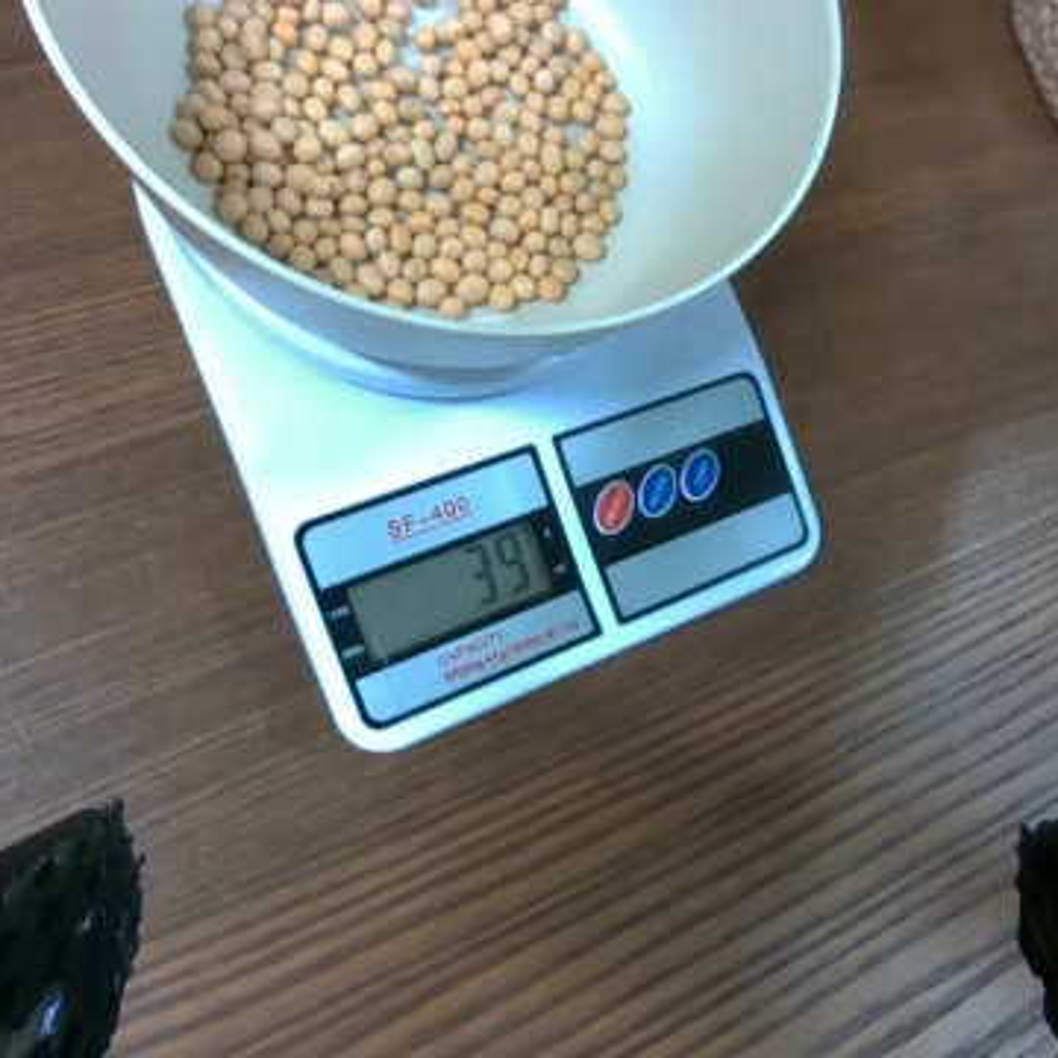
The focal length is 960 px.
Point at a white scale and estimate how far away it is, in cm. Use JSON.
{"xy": [512, 527], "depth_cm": 25.6}
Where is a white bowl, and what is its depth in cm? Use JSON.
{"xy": [727, 63], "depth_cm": 24.2}
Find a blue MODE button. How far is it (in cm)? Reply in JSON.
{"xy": [700, 468], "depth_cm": 27.7}
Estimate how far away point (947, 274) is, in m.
0.344
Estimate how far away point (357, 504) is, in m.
0.242
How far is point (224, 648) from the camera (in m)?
0.247
